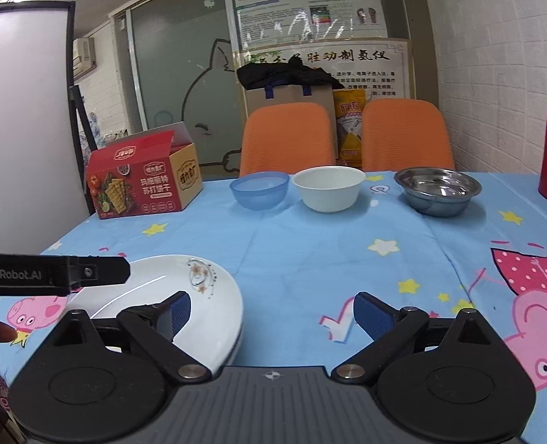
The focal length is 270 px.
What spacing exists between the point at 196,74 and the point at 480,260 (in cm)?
161.8

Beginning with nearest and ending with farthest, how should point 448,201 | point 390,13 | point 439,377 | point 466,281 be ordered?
point 439,377, point 466,281, point 448,201, point 390,13

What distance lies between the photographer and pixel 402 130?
2.860ft

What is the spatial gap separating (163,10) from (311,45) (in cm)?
96.8

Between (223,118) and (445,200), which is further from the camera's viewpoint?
(223,118)

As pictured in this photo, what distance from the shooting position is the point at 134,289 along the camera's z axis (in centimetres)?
23.1

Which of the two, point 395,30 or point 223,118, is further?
point 223,118

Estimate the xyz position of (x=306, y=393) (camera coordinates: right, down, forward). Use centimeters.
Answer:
(0.7, 3.6, 4.8)

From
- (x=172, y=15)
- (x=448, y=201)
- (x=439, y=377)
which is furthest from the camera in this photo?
(x=172, y=15)

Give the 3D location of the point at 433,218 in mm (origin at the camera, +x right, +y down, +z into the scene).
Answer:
(227, -6, 335)

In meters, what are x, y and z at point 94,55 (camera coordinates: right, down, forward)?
(-1.336, -1.257, 1.392)

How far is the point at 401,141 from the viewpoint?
2.879 feet

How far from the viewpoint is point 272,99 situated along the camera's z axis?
1.167 metres

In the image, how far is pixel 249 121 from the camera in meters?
0.993

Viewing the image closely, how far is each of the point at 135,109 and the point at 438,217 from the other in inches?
73.13

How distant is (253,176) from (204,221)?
0.405ft

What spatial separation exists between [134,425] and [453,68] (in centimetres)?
139.1

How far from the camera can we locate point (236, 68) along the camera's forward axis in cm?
130.4

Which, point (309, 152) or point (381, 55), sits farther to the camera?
point (381, 55)

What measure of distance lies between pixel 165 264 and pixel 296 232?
0.181 m

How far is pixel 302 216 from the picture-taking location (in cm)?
39.7

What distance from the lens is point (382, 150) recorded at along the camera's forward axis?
0.896 metres

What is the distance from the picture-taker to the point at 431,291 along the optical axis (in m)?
0.219
